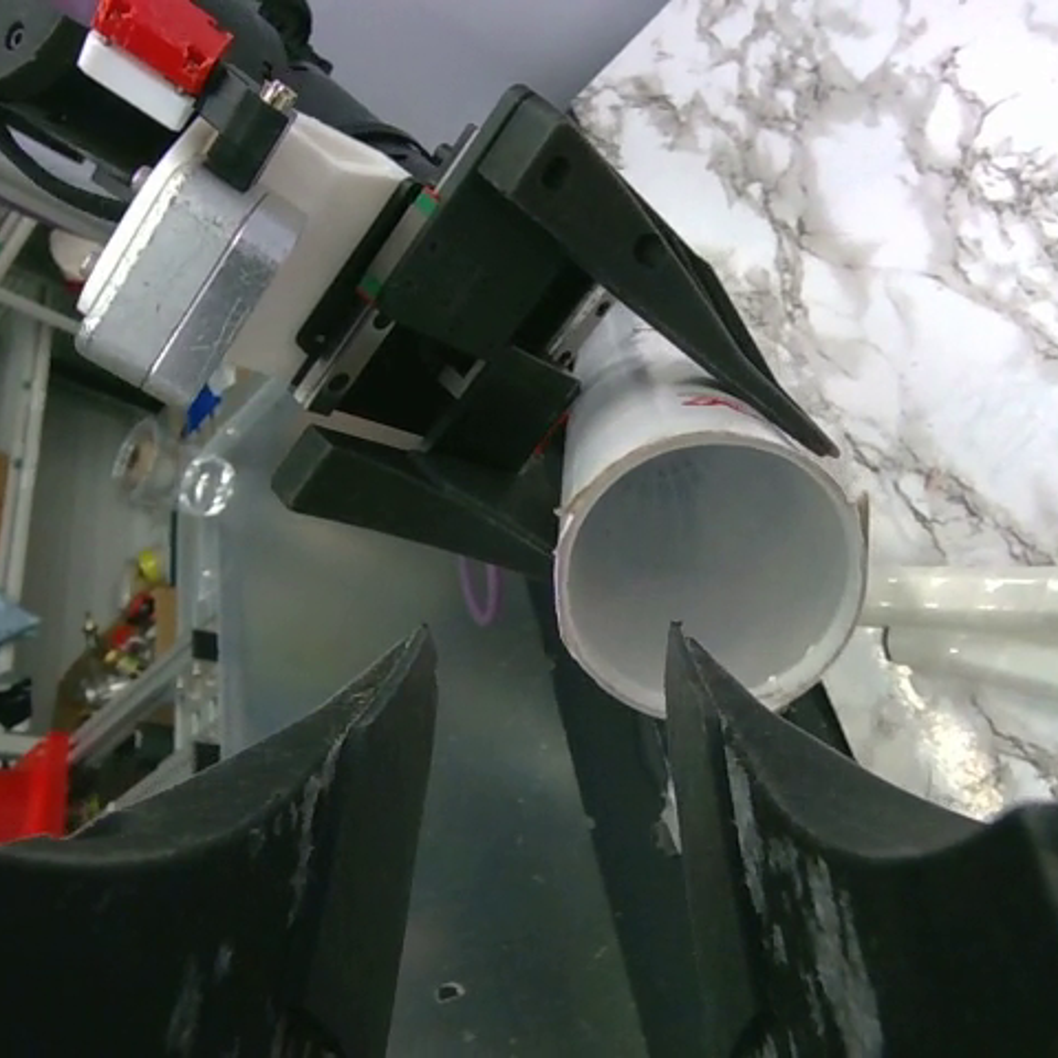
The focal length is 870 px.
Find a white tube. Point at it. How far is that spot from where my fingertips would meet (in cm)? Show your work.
Where the fingertips would meet: at (550, 648), depth ≈ 14.9 cm
White tube: at (704, 523), depth ≈ 21.2 cm
Forward = object depth - fingertip depth = 21.2 - 14.9 = 6.3 cm
Right of the fingertips ≈ 3.5 cm
Down from the fingertips ≈ -2.2 cm
Straight-line distance = sqrt(forward^2 + right^2 + down^2) = sqrt(6.3^2 + 3.5^2 + (-2.2)^2) = 7.5 cm
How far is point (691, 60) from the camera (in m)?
0.63
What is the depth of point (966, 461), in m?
0.41
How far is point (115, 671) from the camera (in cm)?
200.0
